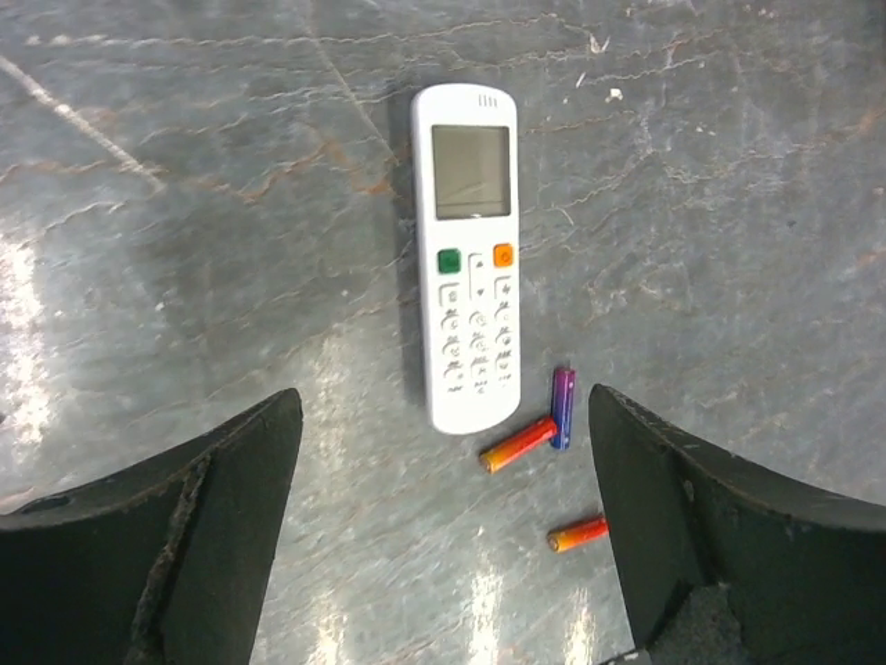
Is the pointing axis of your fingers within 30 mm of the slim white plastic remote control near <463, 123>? Yes
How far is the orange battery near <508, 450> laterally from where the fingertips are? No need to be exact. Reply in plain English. 31 mm right, more or less.
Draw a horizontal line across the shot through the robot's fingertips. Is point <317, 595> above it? No.
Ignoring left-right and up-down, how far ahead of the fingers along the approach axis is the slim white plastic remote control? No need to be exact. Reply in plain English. Looks like 118 mm.
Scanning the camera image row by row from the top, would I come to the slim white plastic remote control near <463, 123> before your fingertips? Yes.
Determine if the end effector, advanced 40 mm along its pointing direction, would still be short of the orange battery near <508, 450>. Yes
